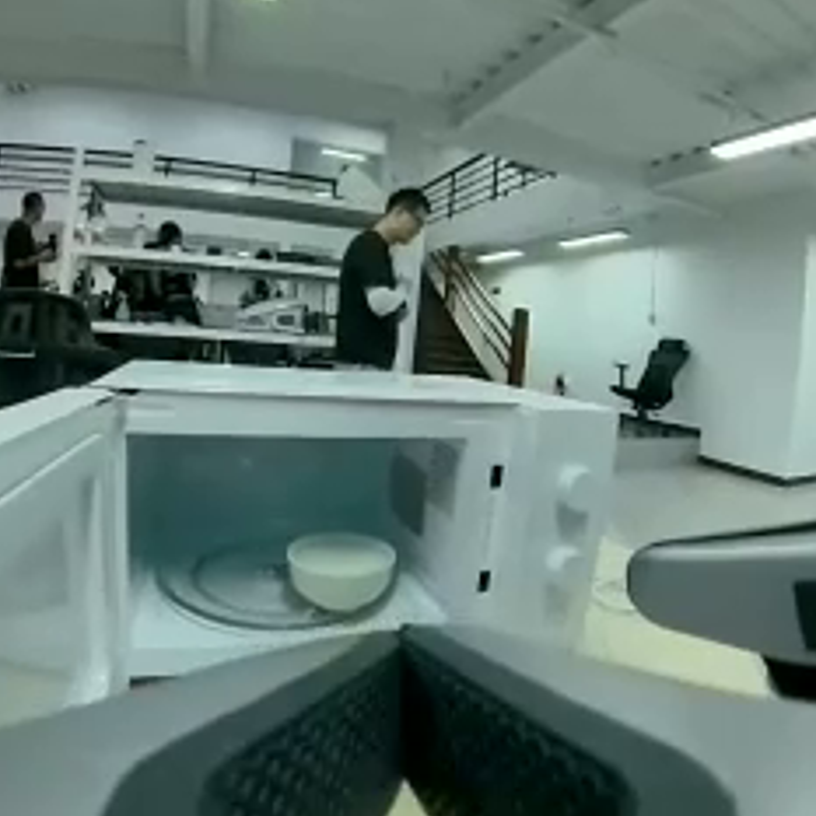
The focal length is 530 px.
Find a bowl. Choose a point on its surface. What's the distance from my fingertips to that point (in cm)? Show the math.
Where the fingertips would meet: pixel (433, 611), depth ≈ 11.0 cm
Bowl: pixel (337, 572), depth ≈ 46.8 cm
Forward = object depth - fingertip depth = 46.8 - 11.0 = 35.8 cm
Right of the fingertips ≈ -6.2 cm
Down from the fingertips ≈ 13.6 cm
Total distance = √(forward² + right² + down²) = √(35.8² + (-6.2)² + 13.6²) = 38.8 cm
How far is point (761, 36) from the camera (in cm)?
239.4
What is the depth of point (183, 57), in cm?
323.0
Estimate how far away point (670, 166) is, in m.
4.42
